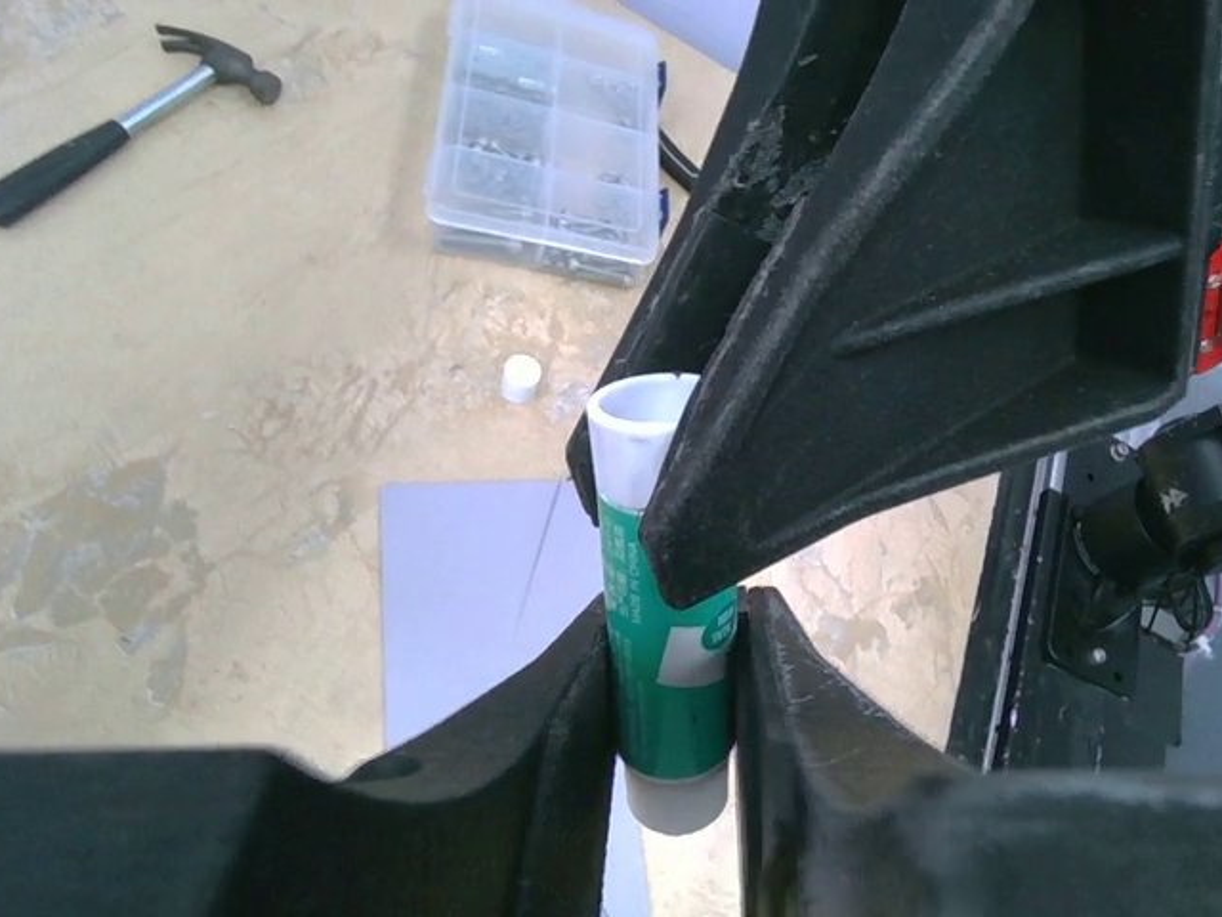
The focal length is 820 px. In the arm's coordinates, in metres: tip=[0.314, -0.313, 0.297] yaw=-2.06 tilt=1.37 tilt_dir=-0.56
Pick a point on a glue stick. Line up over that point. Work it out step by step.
Glue stick: pixel (671, 640)
Spot straight below the gripper: (692, 600)
Offset right in the picture ≈ -0.011 m
Offset up in the picture ≈ -0.017 m
Picture right, in the arm's axes = (cos(yaw), sin(yaw)) = (cos(-2.06), sin(-2.06)) = (-0.470, -0.883)
Picture up, in the arm's axes = (-sin(yaw), cos(yaw)) = (0.883, -0.470)
Move = offset right × picture right + offset up × picture up = -0.011 × (-0.470, -0.883) + (-0.017) × (0.883, -0.470) = (-0.010, 0.018) m
Target = tip + move = (0.314, -0.313) + (-0.010, 0.018) = (0.304, -0.295) m
Length of the move = √((-0.010)² + 0.018²) = 0.021 m
Lined up to begin with (within 0.02 m)? 0.021 ≥ 0.02, so no
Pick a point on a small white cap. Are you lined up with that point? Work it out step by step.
Small white cap: pixel (524, 371)
Spot straight below the gripper: (692, 600)
Offset right in the picture ≈ -0.024 m
Offset up in the picture ≈ 0.217 m
Picture right, in the arm's axes = (cos(yaw), sin(yaw)) = (cos(-2.06), sin(-2.06)) = (-0.470, -0.883)
Picture up, in the arm's axes = (-sin(yaw), cos(yaw)) = (0.883, -0.470)
Move = offset right × picture right + offset up × picture up = -0.024 × (-0.470, -0.883) + 0.217 × (0.883, -0.470) = (0.203, -0.081) m
Target = tip + move = (0.314, -0.313) + (0.203, -0.081) = (0.517, -0.394) m
Length of the move = √(0.203² + (-0.081)²) = 0.219 m
Lined up (within 0.02 m)? 0.219 ≥ 0.02, so no
